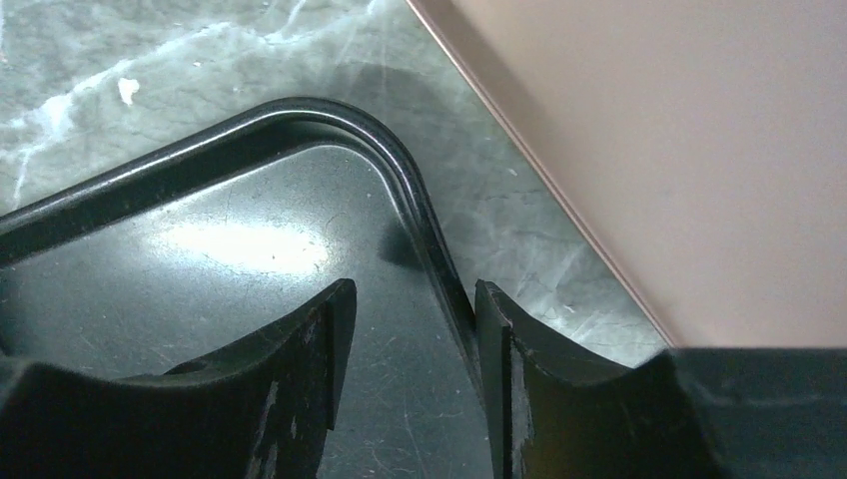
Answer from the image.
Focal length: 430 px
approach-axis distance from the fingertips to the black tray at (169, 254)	2.7 centimetres
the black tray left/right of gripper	Left
